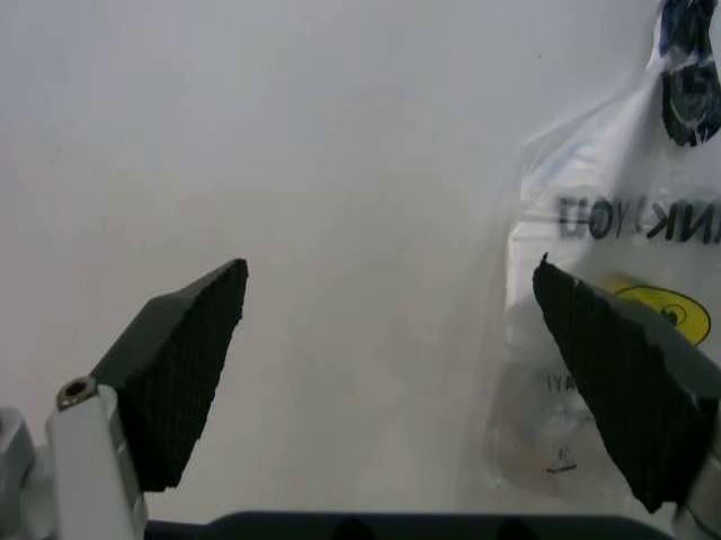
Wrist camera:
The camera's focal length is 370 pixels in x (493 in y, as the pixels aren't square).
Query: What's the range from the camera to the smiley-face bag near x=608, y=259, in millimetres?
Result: 389 millimetres
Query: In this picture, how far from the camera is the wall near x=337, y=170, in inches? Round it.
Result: 15 inches
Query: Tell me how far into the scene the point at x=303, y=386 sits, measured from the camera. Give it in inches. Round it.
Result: 18 inches
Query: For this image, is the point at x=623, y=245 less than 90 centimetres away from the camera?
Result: yes
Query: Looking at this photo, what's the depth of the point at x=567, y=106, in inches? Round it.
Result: 15 inches
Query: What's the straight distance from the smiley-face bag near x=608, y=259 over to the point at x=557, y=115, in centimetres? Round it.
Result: 13 centimetres
